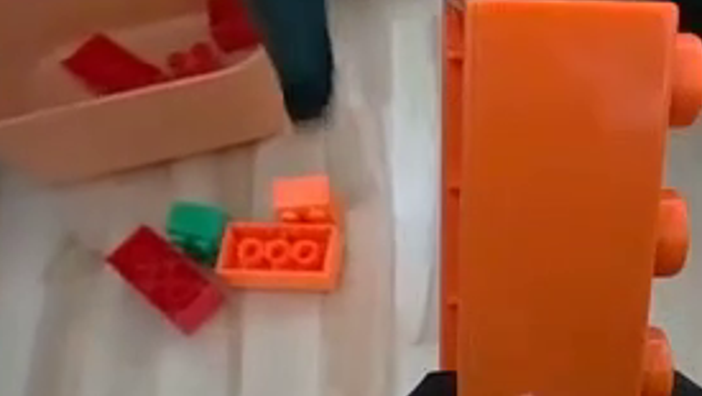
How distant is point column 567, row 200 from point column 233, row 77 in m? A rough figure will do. Approximately 0.41 metres
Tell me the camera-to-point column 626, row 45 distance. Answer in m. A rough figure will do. Approximately 0.07 metres
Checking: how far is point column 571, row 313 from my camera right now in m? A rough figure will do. Approximately 0.08 metres
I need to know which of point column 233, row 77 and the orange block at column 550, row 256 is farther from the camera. Point column 233, row 77
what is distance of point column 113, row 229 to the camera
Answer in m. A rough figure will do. Approximately 0.54 metres
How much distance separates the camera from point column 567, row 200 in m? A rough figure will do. Approximately 0.08 metres
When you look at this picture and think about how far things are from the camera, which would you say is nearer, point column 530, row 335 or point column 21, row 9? Point column 530, row 335
